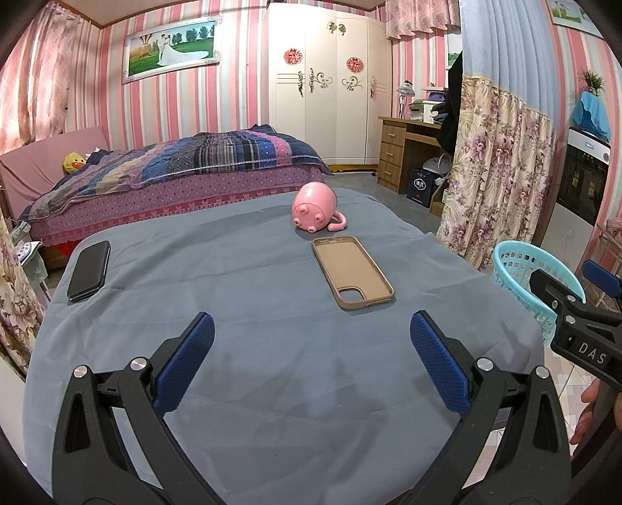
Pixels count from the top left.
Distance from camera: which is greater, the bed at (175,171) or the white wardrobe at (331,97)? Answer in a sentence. In this photo, of the bed at (175,171) and the white wardrobe at (331,97), the more distant one is the white wardrobe.
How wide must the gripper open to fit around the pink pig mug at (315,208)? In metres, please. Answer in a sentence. To grasp the pink pig mug at (315,208), the gripper must open about 0.084 m.
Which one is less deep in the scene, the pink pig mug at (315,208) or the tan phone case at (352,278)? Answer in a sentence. Comparing the pink pig mug at (315,208) with the tan phone case at (352,278), the nearer to the camera is the tan phone case.
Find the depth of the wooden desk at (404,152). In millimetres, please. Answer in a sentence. The wooden desk at (404,152) lies at roughly 1997 mm from the camera.
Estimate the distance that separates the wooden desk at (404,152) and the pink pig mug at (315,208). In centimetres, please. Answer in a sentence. From the wooden desk at (404,152) to the pink pig mug at (315,208) it is 199.2 cm.
